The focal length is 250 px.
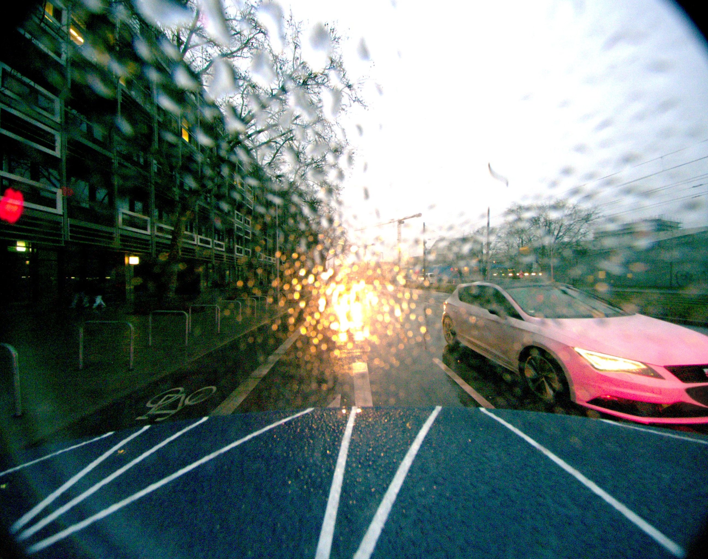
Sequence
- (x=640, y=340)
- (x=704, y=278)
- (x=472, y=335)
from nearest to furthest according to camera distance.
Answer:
(x=640, y=340), (x=472, y=335), (x=704, y=278)

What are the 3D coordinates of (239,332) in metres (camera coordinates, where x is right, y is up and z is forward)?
(-3.89, -1.69, 8.32)

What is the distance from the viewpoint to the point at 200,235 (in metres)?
23.5

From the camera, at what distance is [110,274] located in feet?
64.1

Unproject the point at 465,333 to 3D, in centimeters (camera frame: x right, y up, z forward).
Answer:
(208, -96, 468)

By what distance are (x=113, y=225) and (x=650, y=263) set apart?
190 ft

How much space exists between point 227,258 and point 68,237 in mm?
15302

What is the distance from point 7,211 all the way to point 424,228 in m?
37.4

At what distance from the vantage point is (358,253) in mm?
62233

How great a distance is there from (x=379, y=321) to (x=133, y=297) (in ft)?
55.8

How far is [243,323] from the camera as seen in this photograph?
9.82m

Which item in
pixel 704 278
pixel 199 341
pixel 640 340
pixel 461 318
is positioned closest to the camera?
pixel 640 340

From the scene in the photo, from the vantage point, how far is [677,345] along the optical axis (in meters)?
2.69

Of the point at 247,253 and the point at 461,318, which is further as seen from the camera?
the point at 247,253

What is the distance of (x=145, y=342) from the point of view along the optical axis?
269 inches

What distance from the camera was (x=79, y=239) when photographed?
38.2ft

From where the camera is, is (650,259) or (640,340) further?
(650,259)

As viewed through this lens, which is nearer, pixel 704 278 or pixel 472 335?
pixel 472 335

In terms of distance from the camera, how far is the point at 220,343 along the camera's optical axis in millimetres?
6826

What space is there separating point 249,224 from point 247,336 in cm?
3218

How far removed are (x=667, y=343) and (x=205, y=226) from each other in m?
29.2

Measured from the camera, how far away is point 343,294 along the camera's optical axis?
21.5 m

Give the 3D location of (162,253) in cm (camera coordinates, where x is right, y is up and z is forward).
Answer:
(-1430, 215, 1840)
